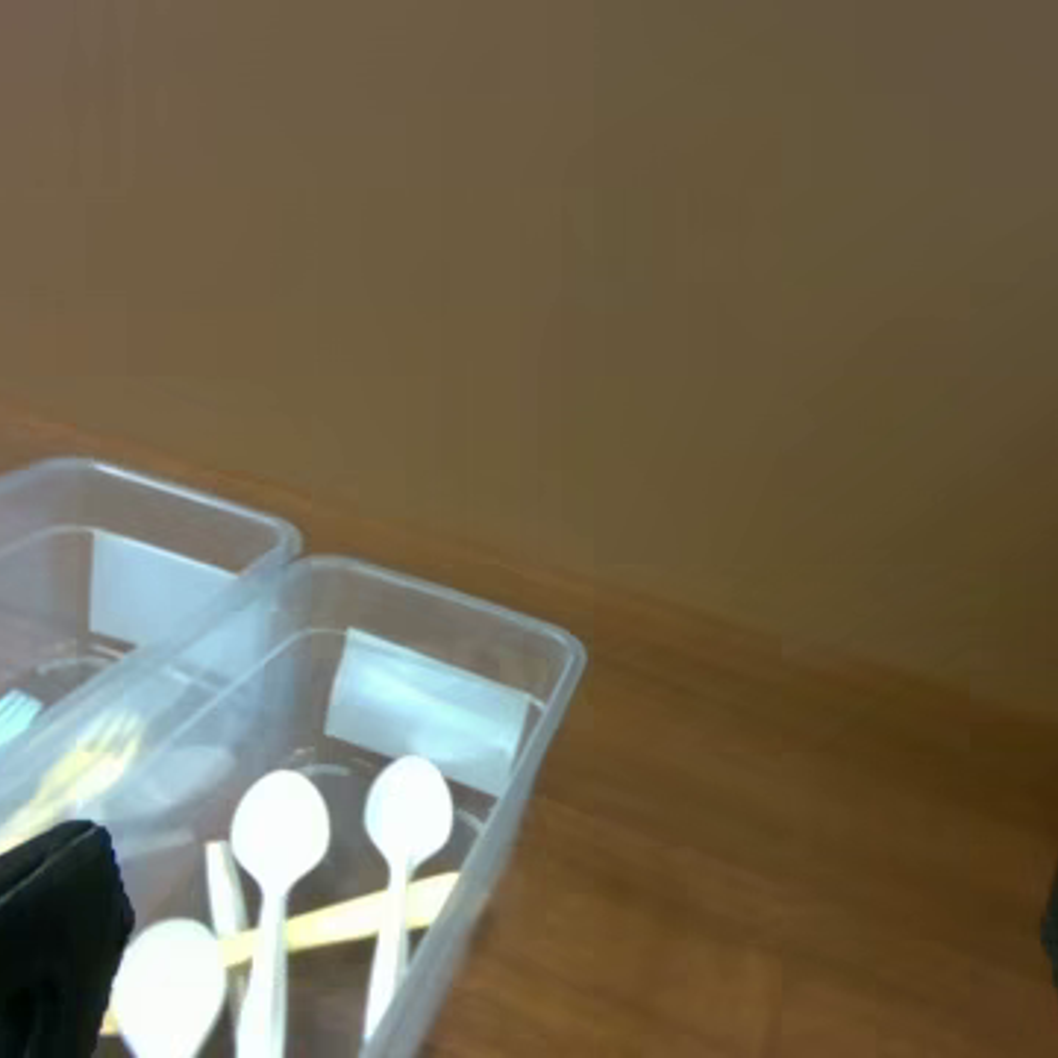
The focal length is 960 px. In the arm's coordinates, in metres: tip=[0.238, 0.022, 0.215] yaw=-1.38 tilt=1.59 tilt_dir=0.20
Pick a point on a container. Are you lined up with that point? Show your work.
Container: at (54, 568)
Spot straight below the gripper: below the image
Gap right in the image ≈ -0.217 m
Gap up in the image ≈ 0.322 m
Image right, in the arm's axes = (cos(yaw), sin(yaw)) = (cos(-1.38), sin(-1.38)) = (0.190, -0.982)
Image up, in the arm's axes = (-sin(yaw), cos(yaw)) = (0.982, 0.190)
Move = gap right × image right + gap up × image up = -0.217 × (0.190, -0.982) + 0.322 × (0.982, 0.190) = (0.275, 0.274) m
Target = tip + move = (0.238, 0.022) + (0.275, 0.274) = (0.513, 0.296) m
Length of the move = √(0.275² + 0.274²) = 0.388 m
Lined up (within 0.02 m)? 0.388 ≥ 0.02, so no
